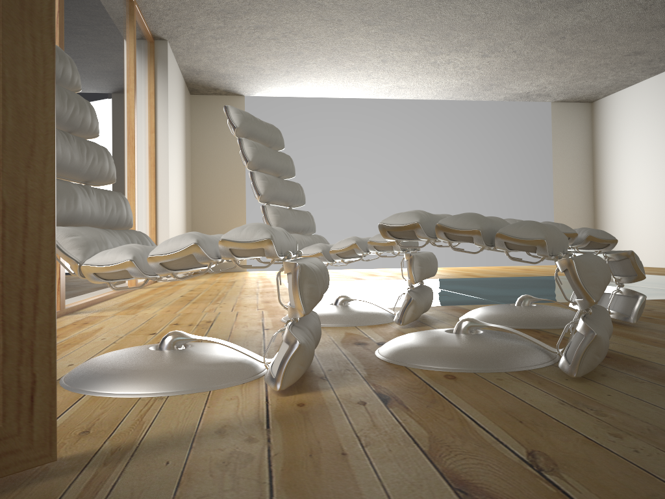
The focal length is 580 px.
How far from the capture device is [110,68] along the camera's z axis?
4.09 metres

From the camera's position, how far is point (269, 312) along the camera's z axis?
297 cm

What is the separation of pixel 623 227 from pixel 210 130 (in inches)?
232

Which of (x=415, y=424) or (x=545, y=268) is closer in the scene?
(x=415, y=424)

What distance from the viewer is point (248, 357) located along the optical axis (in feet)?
5.13

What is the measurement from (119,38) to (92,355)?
3.27 meters

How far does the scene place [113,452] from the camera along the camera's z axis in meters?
0.95

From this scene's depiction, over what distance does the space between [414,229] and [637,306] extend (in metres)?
1.22

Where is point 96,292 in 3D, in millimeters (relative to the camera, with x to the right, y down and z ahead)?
(-1499, 380, 3655)

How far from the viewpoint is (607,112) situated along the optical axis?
27.4 ft

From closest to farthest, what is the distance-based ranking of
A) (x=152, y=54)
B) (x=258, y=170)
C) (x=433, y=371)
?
(x=433, y=371), (x=258, y=170), (x=152, y=54)

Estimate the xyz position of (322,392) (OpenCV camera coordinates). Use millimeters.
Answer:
(-23, 368, 1319)

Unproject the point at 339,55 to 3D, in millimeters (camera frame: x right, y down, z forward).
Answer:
(83, -1961, 6393)

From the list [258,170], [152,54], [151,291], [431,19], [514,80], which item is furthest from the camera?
[514,80]

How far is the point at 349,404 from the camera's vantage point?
1219 mm

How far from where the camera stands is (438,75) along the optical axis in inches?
283

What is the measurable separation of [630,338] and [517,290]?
210cm

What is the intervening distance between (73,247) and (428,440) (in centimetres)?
89

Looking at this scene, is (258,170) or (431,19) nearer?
(258,170)

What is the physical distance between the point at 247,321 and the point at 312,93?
584cm

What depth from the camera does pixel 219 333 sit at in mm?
2253

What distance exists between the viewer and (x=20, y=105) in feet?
2.78

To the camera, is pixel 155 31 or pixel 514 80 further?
pixel 514 80
